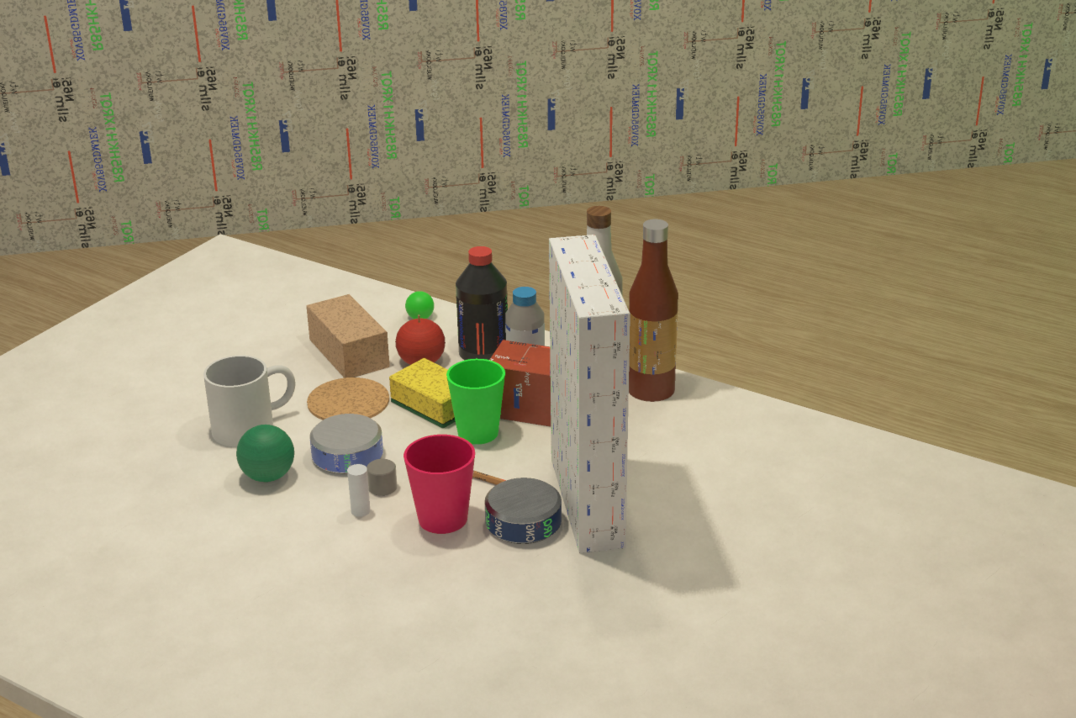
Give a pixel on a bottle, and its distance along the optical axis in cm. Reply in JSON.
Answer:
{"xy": [481, 306], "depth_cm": 200.9}

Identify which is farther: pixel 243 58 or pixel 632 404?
pixel 243 58

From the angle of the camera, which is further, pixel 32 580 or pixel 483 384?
pixel 483 384

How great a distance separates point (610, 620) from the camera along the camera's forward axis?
1.60m

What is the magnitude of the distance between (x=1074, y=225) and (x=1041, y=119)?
0.47 meters

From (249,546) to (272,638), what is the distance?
0.531 ft

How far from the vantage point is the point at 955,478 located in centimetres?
181.4

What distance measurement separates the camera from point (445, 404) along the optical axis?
1.91 m

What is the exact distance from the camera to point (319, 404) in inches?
77.32

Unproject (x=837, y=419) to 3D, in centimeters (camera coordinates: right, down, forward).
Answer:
(36.8, 7.5, 192.5)

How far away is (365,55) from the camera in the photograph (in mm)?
4276

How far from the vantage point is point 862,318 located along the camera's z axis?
399.4cm

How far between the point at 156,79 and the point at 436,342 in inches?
97.09

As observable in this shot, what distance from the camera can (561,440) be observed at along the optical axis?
1.75m

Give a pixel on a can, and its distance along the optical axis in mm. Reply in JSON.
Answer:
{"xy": [523, 510], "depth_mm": 1711}

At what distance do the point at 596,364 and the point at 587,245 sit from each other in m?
0.17

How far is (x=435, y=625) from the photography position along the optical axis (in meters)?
1.60

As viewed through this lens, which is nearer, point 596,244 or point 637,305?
point 596,244

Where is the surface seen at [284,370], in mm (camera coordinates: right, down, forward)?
(-309, 14, 1913)
